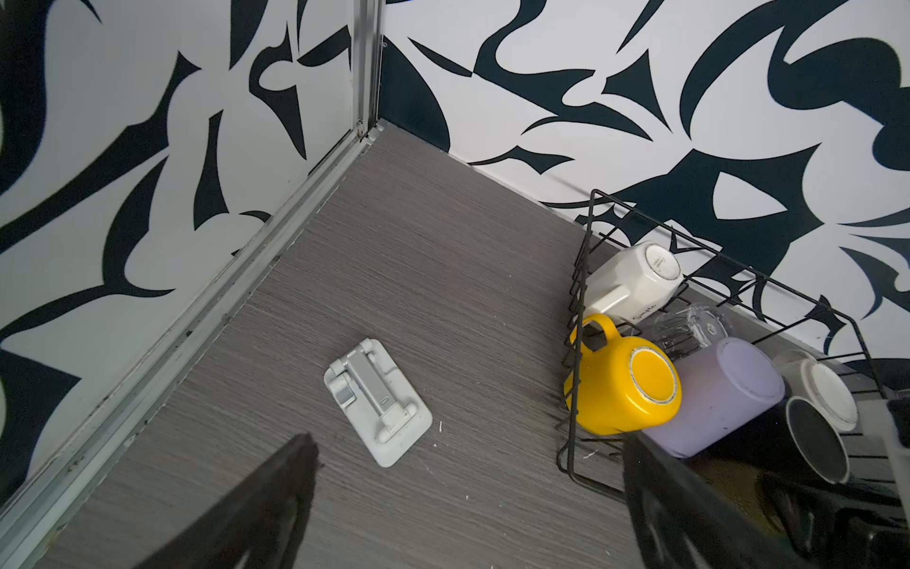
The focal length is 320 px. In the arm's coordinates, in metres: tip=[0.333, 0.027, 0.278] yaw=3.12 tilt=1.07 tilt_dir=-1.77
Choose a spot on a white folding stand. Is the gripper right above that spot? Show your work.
White folding stand: pixel (377, 401)
Where the gripper would land: (381, 482)
Gap right in the picture ~ -0.014 m
Gap up in the picture ~ 0.064 m
Picture right, in the arm's axes = (cos(yaw), sin(yaw)) = (cos(3.12), sin(3.12)) = (-1.000, 0.022)
Picture up, in the arm's axes = (-sin(yaw), cos(yaw)) = (-0.022, -1.000)
Move = gap right * picture right + gap up * picture up = -0.014 * (-1.000, 0.022) + 0.064 * (-0.022, -1.000) = (0.013, -0.064) m
New position = tip + move = (0.333, 0.027) + (0.013, -0.064) = (0.346, -0.037) m
Length of the move = sqrt(0.013**2 + (-0.064)**2) = 0.065 m
Lined up (within 0.02 m)? 0.065 >= 0.02, so no
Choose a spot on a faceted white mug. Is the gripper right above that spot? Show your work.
Faceted white mug: pixel (631, 275)
Where the gripper would land: (381, 482)
Gap right in the picture ~ 0.245 m
Gap up in the picture ~ 0.186 m
Picture right, in the arm's axes = (cos(yaw), sin(yaw)) = (cos(3.12), sin(3.12)) = (-1.000, 0.022)
Picture up, in the arm's axes = (-sin(yaw), cos(yaw)) = (-0.022, -1.000)
Move = gap right * picture right + gap up * picture up = 0.245 * (-1.000, 0.022) + 0.186 * (-0.022, -1.000) = (-0.249, -0.181) m
New position = tip + move = (0.333, 0.027) + (-0.249, -0.181) = (0.084, -0.154) m
Length of the move = sqrt((-0.249)**2 + (-0.181)**2) = 0.308 m
Lined up (within 0.02 m)? 0.308 >= 0.02, so no
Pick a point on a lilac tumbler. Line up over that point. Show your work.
Lilac tumbler: pixel (714, 399)
Where the gripper would land: (381, 482)
Gap right in the picture ~ 0.293 m
Gap up in the picture ~ 0.059 m
Picture right, in the arm's axes = (cos(yaw), sin(yaw)) = (cos(3.12), sin(3.12)) = (-1.000, 0.022)
Picture up, in the arm's axes = (-sin(yaw), cos(yaw)) = (-0.022, -1.000)
Move = gap right * picture right + gap up * picture up = 0.293 * (-1.000, 0.022) + 0.059 * (-0.022, -1.000) = (-0.294, -0.053) m
New position = tip + move = (0.333, 0.027) + (-0.294, -0.053) = (0.039, -0.026) m
Length of the move = sqrt((-0.294)**2 + (-0.053)**2) = 0.299 m
Lined up to begin with (within 0.02 m)? 0.299 >= 0.02, so no
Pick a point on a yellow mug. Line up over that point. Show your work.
Yellow mug: pixel (622, 389)
Where the gripper would land: (381, 482)
Gap right in the picture ~ 0.204 m
Gap up in the picture ~ 0.066 m
Picture right, in the arm's axes = (cos(yaw), sin(yaw)) = (cos(3.12), sin(3.12)) = (-1.000, 0.022)
Picture up, in the arm's axes = (-sin(yaw), cos(yaw)) = (-0.022, -1.000)
Move = gap right * picture right + gap up * picture up = 0.204 * (-1.000, 0.022) + 0.066 * (-0.022, -1.000) = (-0.205, -0.062) m
New position = tip + move = (0.333, 0.027) + (-0.205, -0.062) = (0.128, -0.035) m
Length of the move = sqrt((-0.205)**2 + (-0.062)**2) = 0.214 m
Lined up to begin with (within 0.02 m)? 0.214 >= 0.02, so no
